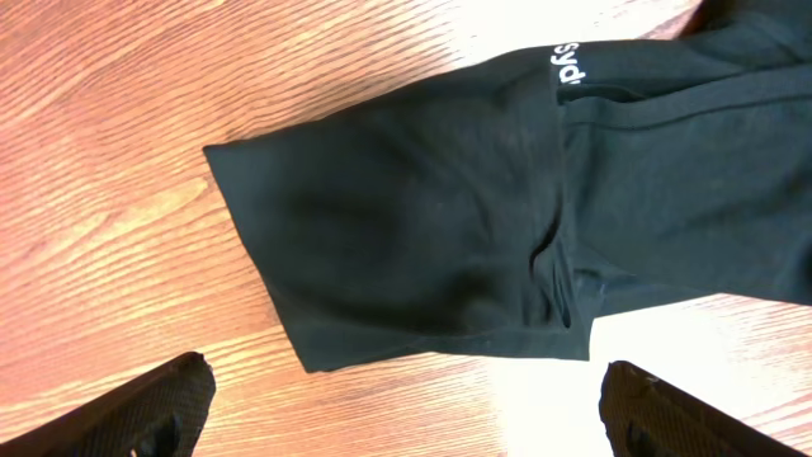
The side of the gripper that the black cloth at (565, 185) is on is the right.
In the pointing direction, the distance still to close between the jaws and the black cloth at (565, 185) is 15.8cm.
